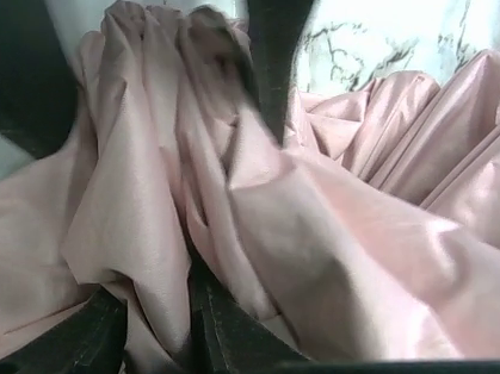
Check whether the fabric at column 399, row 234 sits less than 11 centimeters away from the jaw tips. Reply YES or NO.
YES
